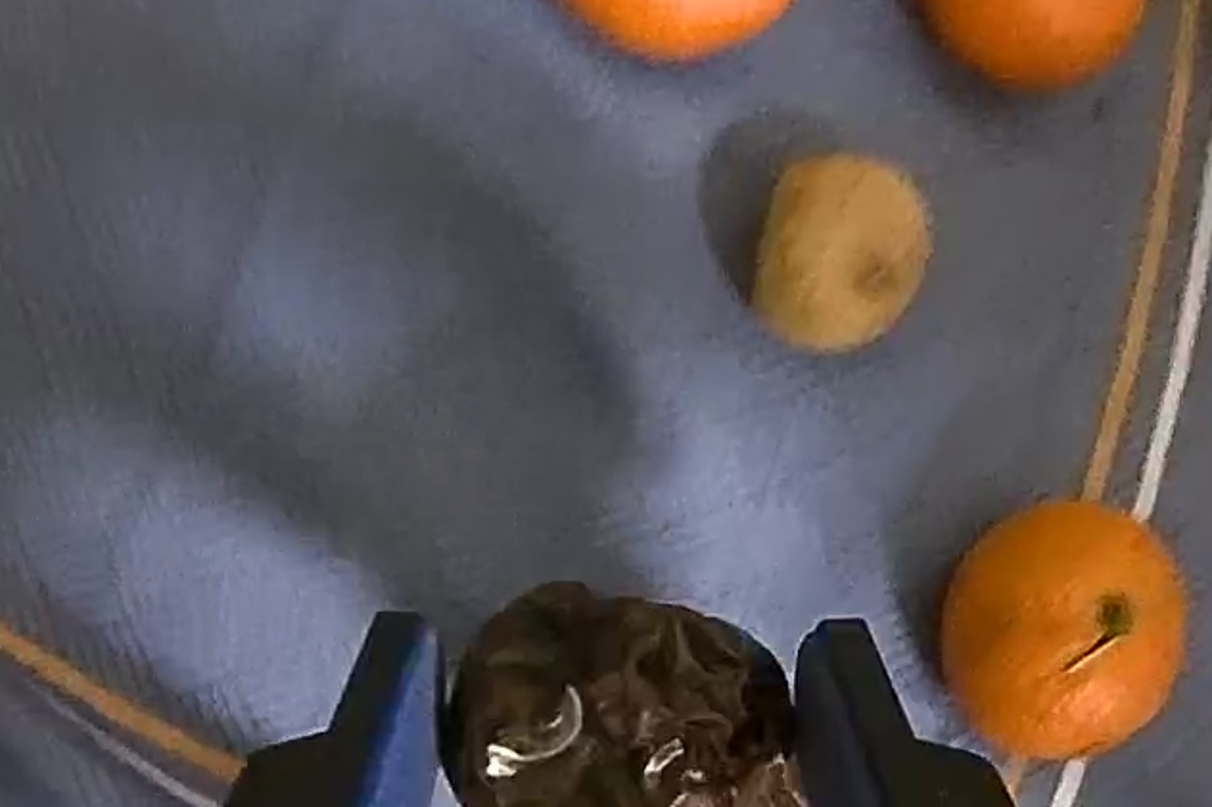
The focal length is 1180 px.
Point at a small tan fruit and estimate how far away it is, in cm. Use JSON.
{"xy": [846, 244], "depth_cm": 16.4}
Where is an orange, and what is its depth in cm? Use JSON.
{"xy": [1059, 633], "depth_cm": 15.2}
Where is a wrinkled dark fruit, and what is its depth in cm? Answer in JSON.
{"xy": [622, 738], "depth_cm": 11.1}
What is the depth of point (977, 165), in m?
0.187
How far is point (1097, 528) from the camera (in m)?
0.161
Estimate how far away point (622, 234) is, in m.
0.177
